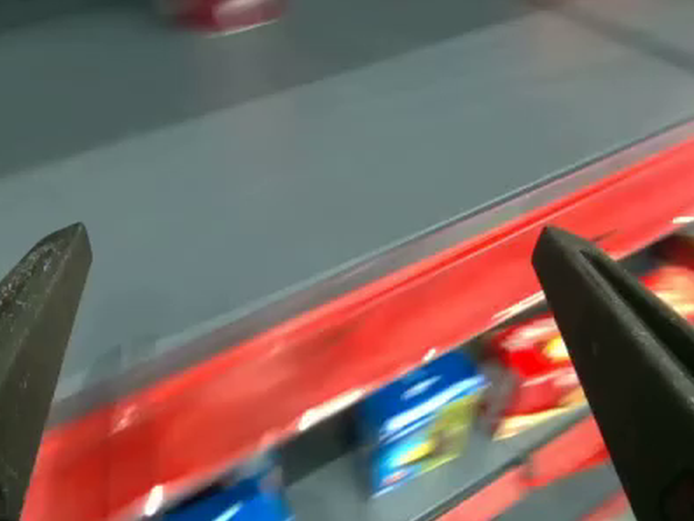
Roughly how far is the surface at (612, 327) from the surface at (374, 34) in the actual scene in millimetres? Answer: ~267 mm.
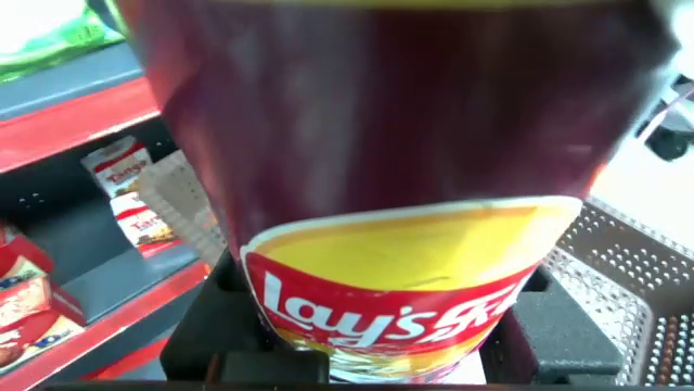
Roughly how far is the surface at (660, 318) from the surface at (142, 342) in the actual scene in millimetres? Answer: ~866 mm.
